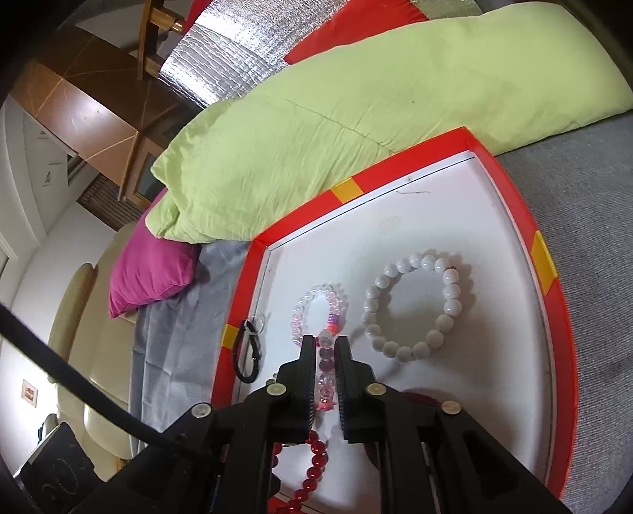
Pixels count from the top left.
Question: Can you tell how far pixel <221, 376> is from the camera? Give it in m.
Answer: 0.220 m

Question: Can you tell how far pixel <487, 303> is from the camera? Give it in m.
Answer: 0.106 m

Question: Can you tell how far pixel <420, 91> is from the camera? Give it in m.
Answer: 0.141 m

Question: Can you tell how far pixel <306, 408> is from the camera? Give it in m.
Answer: 0.075 m

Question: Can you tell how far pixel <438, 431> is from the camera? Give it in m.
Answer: 0.060 m

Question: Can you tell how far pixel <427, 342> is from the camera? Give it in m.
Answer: 0.116 m

